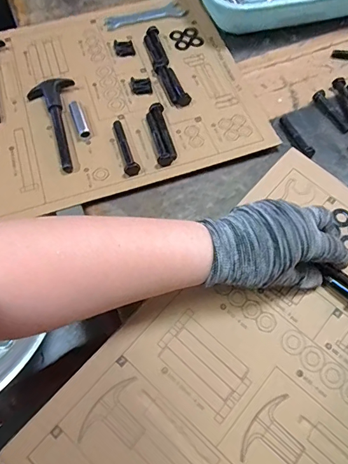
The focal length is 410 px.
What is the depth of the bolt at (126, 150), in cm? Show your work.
Edges: (113, 122), (136, 175)
Real size ~ 6.4 cm
Size in pixels = sqrt((136 - 113)**2 + (175 - 122)**2) = 58 px
Distance from the camera = focal length * real size / size in pixels = 410 * 6.4 / 58 = 45.2 cm
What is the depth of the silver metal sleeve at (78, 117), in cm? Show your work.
Edges: (72, 101), (86, 138)
Real size ~ 4.6 cm
Size in pixels = sqrt((86 - 72)**2 + (138 - 101)**2) = 40 px
Distance from the camera = focal length * real size / size in pixels = 410 * 4.6 / 40 = 47.1 cm
